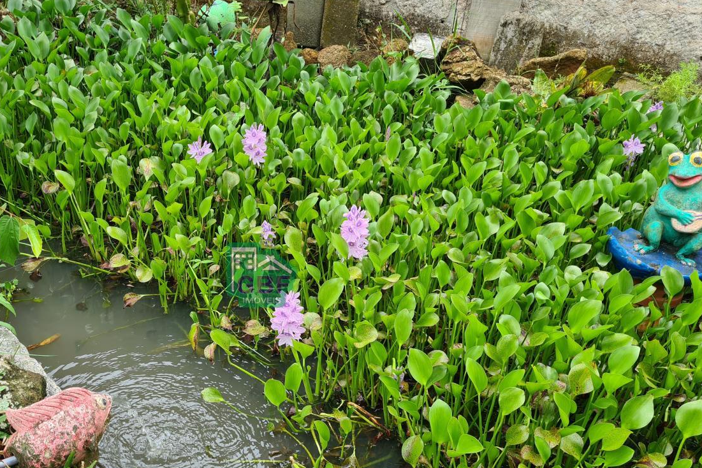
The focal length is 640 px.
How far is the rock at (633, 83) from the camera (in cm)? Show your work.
Endpoints: (614, 88), (646, 84)
True span ≈ 24.4 cm
Apparent span = sqrt((646 - 614)^2 + (88 - 84)^2) = 32 px
Depth = focal length * true span / apparent span = 640 * 24.4 / 32 = 488.0 cm
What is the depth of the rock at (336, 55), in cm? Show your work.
Endpoints: (317, 57), (351, 55)
True span ≈ 27.3 cm
Apparent span = sqrt((351 - 317)^2 + (57 - 55)^2) = 34 px
Depth = focal length * true span / apparent span = 640 * 27.3 / 34 = 513.9 cm
